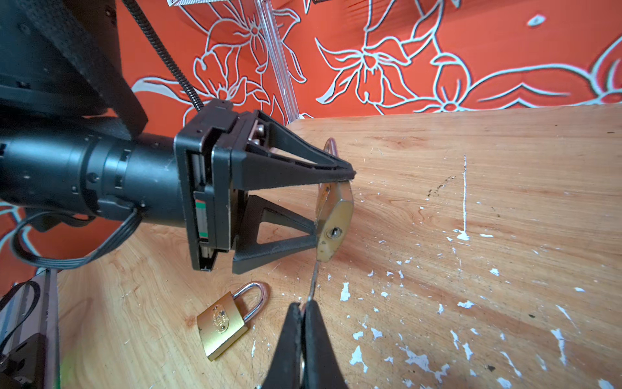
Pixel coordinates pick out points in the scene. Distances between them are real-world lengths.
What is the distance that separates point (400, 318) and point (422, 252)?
75mm

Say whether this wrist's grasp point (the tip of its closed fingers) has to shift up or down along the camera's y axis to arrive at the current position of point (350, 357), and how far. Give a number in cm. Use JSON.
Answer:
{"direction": "down", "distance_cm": 7.9}

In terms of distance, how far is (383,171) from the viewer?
38.1cm

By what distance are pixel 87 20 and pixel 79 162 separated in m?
0.067

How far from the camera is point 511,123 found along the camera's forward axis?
39.1cm

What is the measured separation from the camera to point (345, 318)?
0.203 meters

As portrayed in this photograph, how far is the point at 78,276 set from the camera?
1.245ft

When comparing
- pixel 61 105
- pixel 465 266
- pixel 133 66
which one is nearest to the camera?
pixel 61 105

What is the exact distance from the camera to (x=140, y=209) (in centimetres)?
13.0

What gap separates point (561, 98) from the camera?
40.3 cm

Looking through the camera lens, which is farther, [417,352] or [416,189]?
[416,189]

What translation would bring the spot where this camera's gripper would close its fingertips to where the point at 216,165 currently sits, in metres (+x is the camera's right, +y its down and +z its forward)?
(-0.042, -0.061, 0.015)

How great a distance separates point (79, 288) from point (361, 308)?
44.3 centimetres

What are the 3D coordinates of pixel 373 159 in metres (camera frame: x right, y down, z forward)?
(0.136, -0.052, 0.423)

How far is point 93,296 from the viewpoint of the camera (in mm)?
326

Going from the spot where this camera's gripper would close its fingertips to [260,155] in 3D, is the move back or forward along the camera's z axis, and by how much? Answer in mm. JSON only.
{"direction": "forward", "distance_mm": 26}

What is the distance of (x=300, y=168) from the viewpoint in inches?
5.00

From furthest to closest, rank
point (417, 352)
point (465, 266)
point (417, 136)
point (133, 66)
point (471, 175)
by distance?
1. point (133, 66)
2. point (417, 136)
3. point (471, 175)
4. point (465, 266)
5. point (417, 352)

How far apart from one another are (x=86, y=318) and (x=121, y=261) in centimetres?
9.7

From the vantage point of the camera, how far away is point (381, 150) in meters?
0.443

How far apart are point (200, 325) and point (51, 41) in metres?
0.226

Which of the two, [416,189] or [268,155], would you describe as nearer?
[268,155]

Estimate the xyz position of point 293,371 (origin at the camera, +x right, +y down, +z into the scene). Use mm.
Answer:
(-3, 48, 60)

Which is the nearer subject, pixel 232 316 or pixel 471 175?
pixel 232 316

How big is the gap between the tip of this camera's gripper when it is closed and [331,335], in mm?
127

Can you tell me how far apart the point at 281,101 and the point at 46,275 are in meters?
0.725

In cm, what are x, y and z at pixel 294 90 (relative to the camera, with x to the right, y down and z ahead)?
(-3.2, -32.8, 79.3)
